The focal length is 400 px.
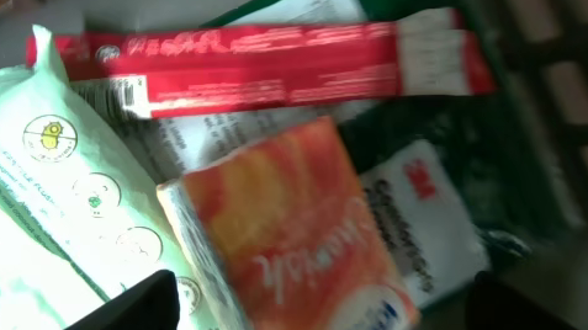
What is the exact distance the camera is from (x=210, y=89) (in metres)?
0.125

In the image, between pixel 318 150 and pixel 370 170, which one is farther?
pixel 370 170

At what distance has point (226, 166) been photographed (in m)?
0.101

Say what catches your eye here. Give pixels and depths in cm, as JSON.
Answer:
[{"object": "white-and-green pack", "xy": [33, 201], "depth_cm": 11.5}, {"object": "orange pack", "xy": [291, 237], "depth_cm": 10.5}, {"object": "white pouch", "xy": [107, 195], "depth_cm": 11.5}, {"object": "long red pack", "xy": [268, 59], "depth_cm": 12.9}]

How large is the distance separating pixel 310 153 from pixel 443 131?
0.063 meters

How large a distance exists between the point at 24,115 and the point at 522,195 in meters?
0.172

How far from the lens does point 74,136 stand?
11.2 cm

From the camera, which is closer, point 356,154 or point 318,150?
point 318,150

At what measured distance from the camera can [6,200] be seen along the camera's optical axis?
0.374ft

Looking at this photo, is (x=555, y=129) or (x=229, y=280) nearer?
(x=229, y=280)

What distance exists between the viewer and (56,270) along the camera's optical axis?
0.118m

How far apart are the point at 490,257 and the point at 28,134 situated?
0.532 feet

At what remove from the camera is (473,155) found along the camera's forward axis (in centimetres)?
15.2

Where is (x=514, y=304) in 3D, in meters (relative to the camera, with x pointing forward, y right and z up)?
(0.070, 0.040, -0.025)

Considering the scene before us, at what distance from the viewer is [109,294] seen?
0.120 m

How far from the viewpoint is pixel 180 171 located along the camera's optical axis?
133 millimetres

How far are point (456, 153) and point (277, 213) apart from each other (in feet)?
0.272

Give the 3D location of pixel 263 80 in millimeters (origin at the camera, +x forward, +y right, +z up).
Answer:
(128, -10, 27)
